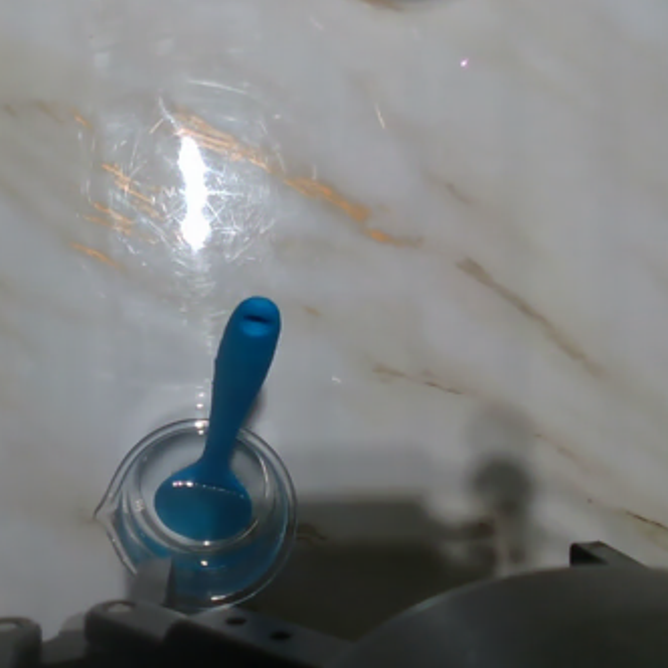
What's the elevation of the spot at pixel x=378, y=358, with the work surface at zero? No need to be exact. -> 0 millimeters.
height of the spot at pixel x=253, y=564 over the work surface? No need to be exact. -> 15 millimeters.
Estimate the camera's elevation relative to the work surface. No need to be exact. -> 423 millimeters.
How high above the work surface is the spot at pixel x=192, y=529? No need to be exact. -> 23 millimeters.
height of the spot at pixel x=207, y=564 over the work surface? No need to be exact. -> 22 millimeters.
